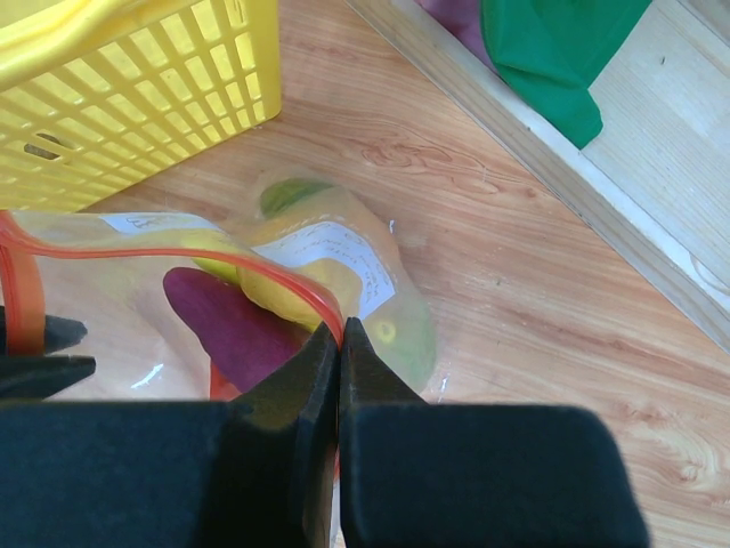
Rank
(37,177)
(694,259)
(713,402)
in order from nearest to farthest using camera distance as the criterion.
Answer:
(37,177) < (694,259) < (713,402)

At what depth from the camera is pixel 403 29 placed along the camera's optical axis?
1.238 feet

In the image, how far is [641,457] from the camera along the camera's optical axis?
15.67 inches

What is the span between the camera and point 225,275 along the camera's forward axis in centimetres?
26.5

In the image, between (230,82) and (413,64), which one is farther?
(413,64)

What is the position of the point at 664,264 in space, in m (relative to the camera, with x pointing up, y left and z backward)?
(0.006, -0.253, -0.368)

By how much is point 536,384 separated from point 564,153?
0.660ft

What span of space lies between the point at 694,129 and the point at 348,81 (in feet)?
1.075

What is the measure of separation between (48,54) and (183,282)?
131 mm

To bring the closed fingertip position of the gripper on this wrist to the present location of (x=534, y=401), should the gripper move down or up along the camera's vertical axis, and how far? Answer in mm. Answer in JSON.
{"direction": "down", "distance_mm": 97}

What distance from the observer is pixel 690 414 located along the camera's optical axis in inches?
15.84

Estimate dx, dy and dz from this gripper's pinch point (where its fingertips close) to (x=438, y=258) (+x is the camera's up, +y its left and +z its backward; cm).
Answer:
(3.1, -7.6, -25.2)

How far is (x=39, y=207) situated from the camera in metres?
0.333

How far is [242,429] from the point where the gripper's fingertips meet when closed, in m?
0.111

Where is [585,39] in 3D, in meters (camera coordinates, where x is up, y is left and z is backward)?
(0.214, -0.207, -0.405)

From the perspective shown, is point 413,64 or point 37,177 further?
point 413,64

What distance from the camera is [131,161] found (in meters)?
0.334

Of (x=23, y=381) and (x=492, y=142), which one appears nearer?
(x=23, y=381)

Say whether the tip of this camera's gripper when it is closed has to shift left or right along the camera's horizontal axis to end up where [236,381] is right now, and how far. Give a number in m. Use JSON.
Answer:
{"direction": "left", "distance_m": 0.065}

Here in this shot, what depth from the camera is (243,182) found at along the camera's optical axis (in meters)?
0.398

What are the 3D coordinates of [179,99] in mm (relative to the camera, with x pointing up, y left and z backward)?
(108, 115, -279)

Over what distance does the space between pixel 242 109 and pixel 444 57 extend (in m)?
0.171

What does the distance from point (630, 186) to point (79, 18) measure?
430mm

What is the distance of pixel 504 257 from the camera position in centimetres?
40.4

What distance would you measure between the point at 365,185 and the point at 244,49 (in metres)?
0.169

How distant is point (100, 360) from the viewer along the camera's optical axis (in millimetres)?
384

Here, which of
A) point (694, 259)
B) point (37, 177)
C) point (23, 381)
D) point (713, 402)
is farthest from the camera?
point (713, 402)
